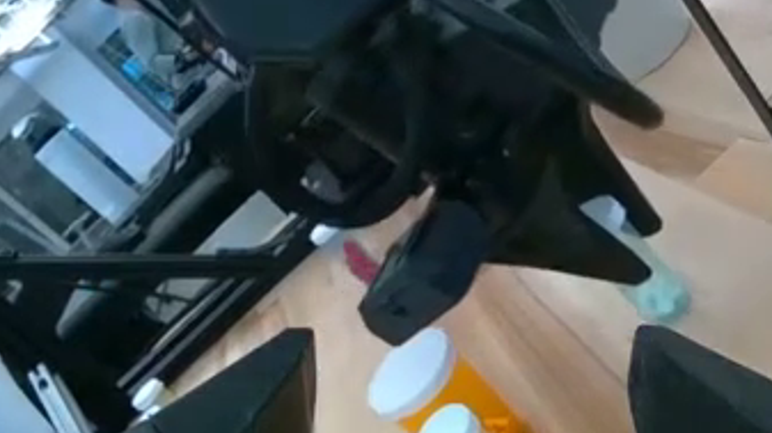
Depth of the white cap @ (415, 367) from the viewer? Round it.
~12 inches
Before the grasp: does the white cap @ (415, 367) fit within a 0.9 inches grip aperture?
No
